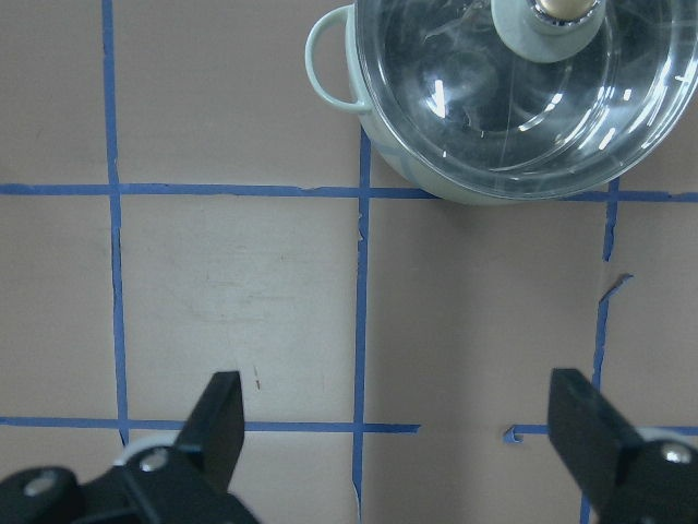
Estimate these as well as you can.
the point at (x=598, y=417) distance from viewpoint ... 0.116 m
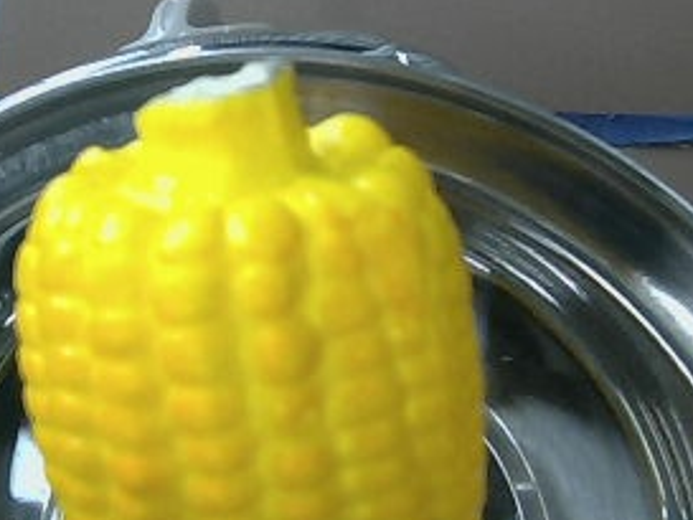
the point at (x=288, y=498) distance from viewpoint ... 0.125 m
